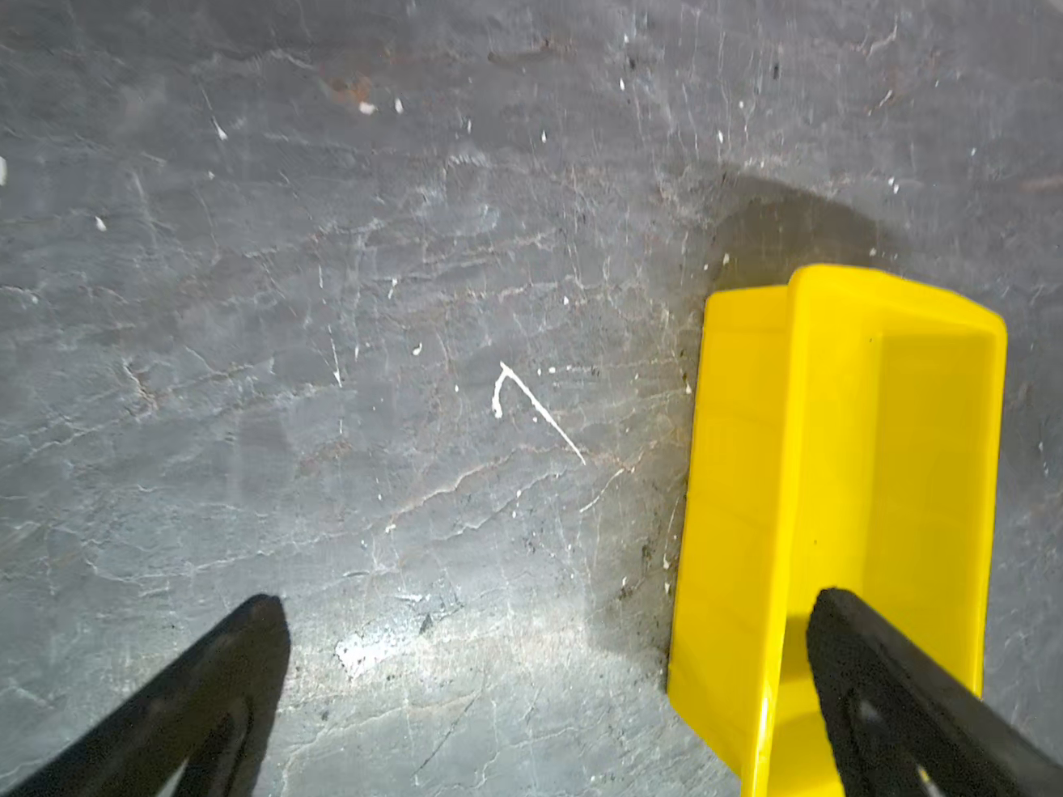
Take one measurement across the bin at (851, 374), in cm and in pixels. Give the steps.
Actual size: about 18.4 cm
Edge pixels: (682, 537), (990, 561)
Size in the image = sqrt((990 - 682)^2 + (561 - 537)^2) = 309 px
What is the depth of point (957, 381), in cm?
33.4
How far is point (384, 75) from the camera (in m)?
0.243
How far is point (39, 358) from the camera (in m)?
0.194
